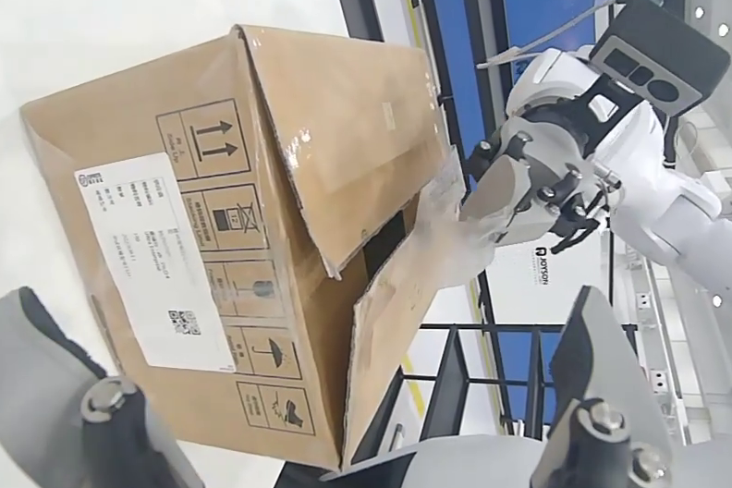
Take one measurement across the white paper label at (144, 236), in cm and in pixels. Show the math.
Real size ≈ 12.7 cm
Opposite edges: (120, 162), (188, 369)
Size in the image = √((188 − 120)² + (369 − 162)²) = 218 px
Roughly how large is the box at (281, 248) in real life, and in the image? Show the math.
Real size ≈ 22.6 cm
Opposite edges: (207, 43), (354, 448)
Size in the image = √((354 − 207)² + (448 − 43)²) = 431 px
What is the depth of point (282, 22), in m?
0.482
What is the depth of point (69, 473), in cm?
7.4
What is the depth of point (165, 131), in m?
0.213
